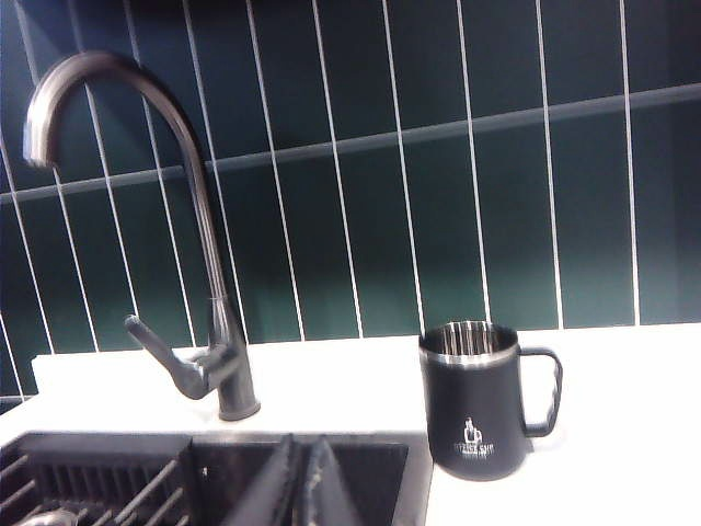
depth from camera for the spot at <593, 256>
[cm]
~53.6 cm.
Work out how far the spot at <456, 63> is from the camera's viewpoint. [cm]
~52.8 cm.
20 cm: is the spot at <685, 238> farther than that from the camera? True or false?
True.
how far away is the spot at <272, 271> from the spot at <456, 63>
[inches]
~12.7 in.
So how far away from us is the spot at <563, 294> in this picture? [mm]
~551 mm.
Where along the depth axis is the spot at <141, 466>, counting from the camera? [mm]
~520 mm.
